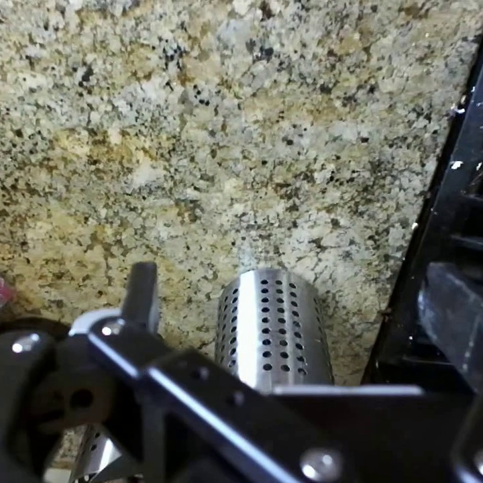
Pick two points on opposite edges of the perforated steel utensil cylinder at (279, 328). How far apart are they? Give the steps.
Real size ~ 10.9 cm
Opposite edges: (216, 336), (322, 323)
Size in pixels = sqrt((322 - 216)**2 + (336 - 323)**2) = 107 px
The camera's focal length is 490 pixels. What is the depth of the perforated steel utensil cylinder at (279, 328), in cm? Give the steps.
Distance = focal length * real size / size in pixels = 490 * 10.9 / 107 = 49.9 cm
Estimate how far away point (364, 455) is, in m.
0.081
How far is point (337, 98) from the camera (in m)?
0.446
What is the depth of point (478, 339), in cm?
12.8
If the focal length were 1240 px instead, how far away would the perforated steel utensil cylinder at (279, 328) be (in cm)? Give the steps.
Distance = focal length * real size / size in pixels = 1240 * 10.9 / 107 = 126.3 cm
